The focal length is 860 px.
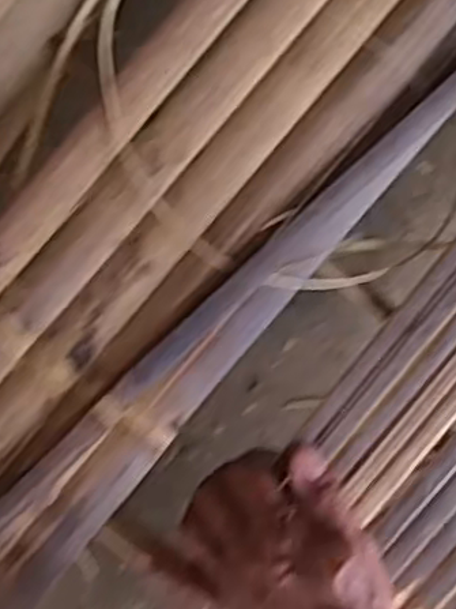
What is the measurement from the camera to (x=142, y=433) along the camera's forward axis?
47.7 cm

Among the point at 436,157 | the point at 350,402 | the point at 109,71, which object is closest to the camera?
the point at 109,71

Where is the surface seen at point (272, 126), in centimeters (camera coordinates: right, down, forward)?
(2.4, -9.6, 45.6)

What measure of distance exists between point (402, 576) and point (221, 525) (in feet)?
0.374

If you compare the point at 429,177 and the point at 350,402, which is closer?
the point at 350,402

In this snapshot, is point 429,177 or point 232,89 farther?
point 429,177

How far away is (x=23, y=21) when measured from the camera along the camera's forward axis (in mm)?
464

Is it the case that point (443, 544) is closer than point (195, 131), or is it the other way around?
point (195, 131)

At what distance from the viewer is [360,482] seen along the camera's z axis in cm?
50.8

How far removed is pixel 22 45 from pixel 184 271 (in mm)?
153

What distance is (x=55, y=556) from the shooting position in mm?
494

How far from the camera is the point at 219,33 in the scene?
452mm

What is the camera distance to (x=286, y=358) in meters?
0.858

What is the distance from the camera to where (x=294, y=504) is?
505 millimetres

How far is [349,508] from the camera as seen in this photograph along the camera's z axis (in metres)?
0.509

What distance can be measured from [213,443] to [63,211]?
0.469 metres

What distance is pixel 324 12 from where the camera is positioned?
443mm

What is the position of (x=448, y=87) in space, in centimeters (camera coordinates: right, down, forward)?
(11.7, -11.4, 44.2)

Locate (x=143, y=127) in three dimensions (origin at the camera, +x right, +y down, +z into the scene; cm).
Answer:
(-4.5, -9.4, 45.4)

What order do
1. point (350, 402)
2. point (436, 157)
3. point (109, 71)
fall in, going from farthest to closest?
point (436, 157), point (350, 402), point (109, 71)

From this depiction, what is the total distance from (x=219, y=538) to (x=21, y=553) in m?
0.114

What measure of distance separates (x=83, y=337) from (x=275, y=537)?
0.158 meters

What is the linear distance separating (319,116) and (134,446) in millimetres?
205
